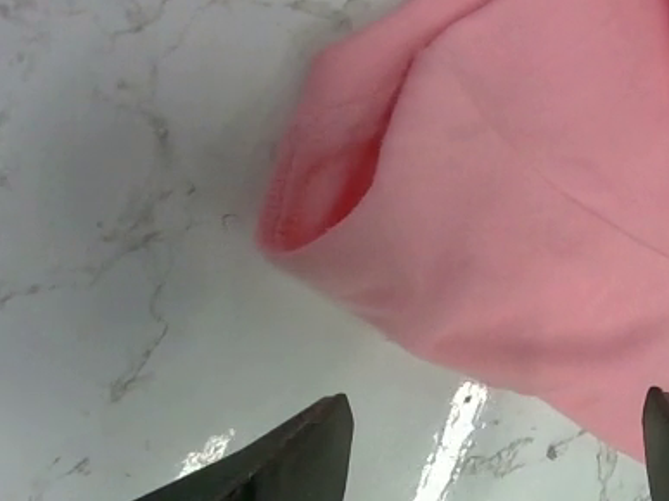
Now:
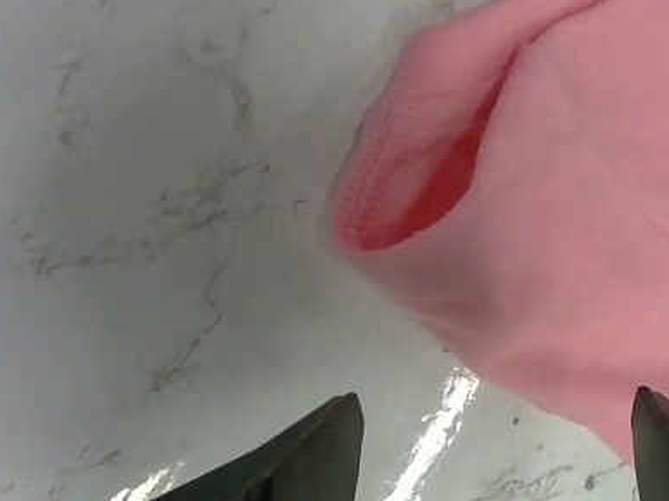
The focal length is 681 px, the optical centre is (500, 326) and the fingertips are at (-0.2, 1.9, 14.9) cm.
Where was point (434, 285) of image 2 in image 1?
[355, 276]
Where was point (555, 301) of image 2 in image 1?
[483, 281]
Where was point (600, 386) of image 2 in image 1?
[546, 357]
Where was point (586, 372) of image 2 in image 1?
[529, 345]
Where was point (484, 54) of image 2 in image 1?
[384, 62]
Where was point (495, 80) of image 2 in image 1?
[396, 85]
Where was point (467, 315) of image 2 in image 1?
[397, 301]
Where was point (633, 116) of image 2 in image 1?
[537, 103]
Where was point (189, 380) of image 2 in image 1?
[145, 389]
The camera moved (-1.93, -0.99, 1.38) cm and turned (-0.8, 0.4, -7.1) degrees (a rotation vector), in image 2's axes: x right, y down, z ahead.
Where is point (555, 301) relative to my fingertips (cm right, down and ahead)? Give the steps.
Match in image 1: (483, 281)
Lens distortion: small
With the camera's turn undone = (483, 281) rotated by (0.8, -0.4, 7.1) degrees = (485, 269)
Disparity in x = 485 - 555 = -70 px
Pixels from centre = 485 - 500 = -15 px
Depth = (focal length · move right - pixels from centre · move ahead) / disparity = (681 · (-1.93) - (-15) · 1.38) / (-70) = (-1314.33 - (-20.7)) / (-70) = -1293.63 / (-70) = 18.5 cm
Right of the camera = (x - centre x) · depth / focal length = (555 - 500) · 18.5 / 681 = 1.5 cm
Down from the camera = (y - centre y) · depth / focal length = (301 - 326) · 18.5 / 681 = -0.7 cm
Offset = (right, down, depth) - fingertips = (1.5, -0.7, 18.5) - (-0.2, 1.9, 14.9) = (1.7, -2.6, 3.6) cm
If I closed now, would that point be between the fingertips? no
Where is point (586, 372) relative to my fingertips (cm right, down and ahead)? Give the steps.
Match in image 1: (529, 345)
Lens distortion: small
With the camera's turn undone = (529, 345) rotated by (0.8, -0.4, 7.1) degrees = (522, 339)
Disparity in x = 522 - 586 = -64 px
Pixels from centre = 522 - 500 = 22 px
Depth = (focal length · move right - pixels from centre · move ahead) / disparity = (681 · (-1.93) - 22 · 1.38) / (-64) = (-1314.33 - 30.36) / (-64) = -1344.69 / (-64) = 21.0 cm
Right of the camera = (x - centre x) · depth / focal length = (586 - 500) · 21.0 / 681 = 2.7 cm
Down from the camera = (y - centre y) · depth / focal length = (372 - 326) · 21.0 / 681 = 1.4 cm
Offset = (right, down, depth) - fingertips = (2.7, 1.4, 21.0) - (-0.2, 1.9, 14.9) = (2.9, -0.5, 6.1) cm
If I closed now, would that point be between the fingertips? no
